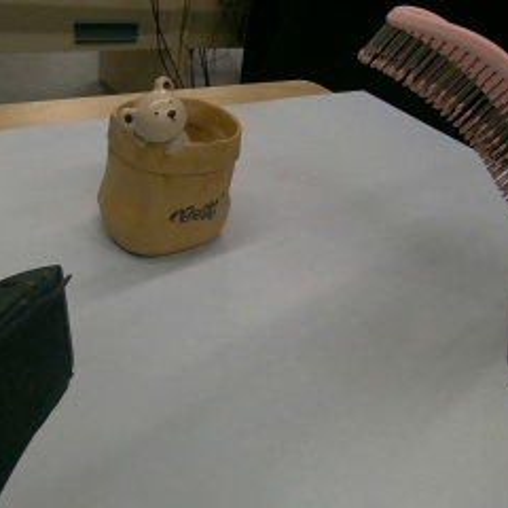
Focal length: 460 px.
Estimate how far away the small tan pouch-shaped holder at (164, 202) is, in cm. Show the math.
Real size ≈ 7.3 cm
Opposite edges: (106, 167), (228, 186)
Size in the image = sqrt((228 - 106)^2 + (186 - 167)^2) = 123 px
Distance from the camera = focal length * real size / size in the image = 460 * 7.3 / 123 = 27.3 cm
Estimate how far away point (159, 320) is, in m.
0.25
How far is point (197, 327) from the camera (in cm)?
25.3
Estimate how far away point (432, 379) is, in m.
0.26
